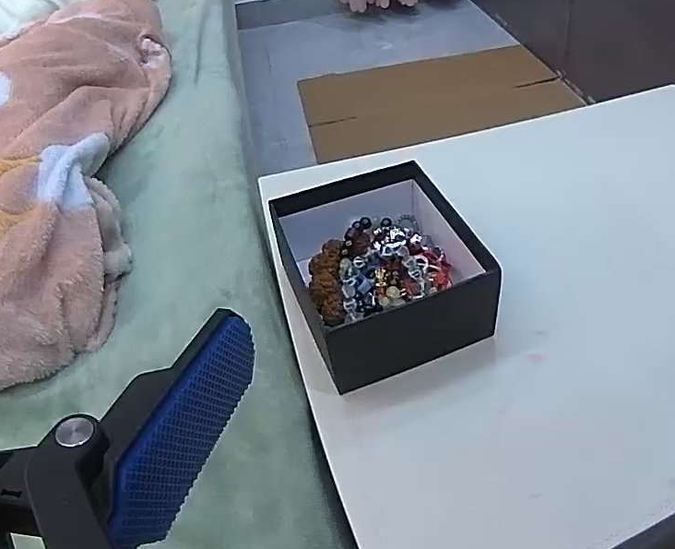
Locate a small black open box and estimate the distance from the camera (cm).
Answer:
(417, 338), 31.8 cm

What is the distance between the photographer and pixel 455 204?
43.4 centimetres

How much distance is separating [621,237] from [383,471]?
0.24m

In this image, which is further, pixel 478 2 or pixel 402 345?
pixel 478 2

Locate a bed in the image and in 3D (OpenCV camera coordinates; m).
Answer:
(181, 298), at (-0.114, 0.021, 0.403)

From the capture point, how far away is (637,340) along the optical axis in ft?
1.06

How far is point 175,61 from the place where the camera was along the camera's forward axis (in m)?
0.69

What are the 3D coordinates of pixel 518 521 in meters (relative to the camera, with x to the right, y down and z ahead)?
(0.083, 0.130, 0.261)

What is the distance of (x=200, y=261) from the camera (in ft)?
1.40

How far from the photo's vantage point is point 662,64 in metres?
0.96

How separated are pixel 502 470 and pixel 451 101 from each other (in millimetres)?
1224

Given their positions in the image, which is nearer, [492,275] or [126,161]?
[492,275]

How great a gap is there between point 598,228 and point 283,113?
1.14 m

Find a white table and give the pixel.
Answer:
(613,375)

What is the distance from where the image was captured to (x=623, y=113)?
0.49m

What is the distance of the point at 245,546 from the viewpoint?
0.908ft

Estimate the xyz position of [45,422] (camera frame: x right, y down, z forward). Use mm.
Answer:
(-199, 106, 338)

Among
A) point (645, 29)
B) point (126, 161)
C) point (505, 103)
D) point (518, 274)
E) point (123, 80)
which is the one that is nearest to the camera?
point (518, 274)

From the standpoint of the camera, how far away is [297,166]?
1253mm

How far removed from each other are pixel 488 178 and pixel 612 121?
6.10 inches
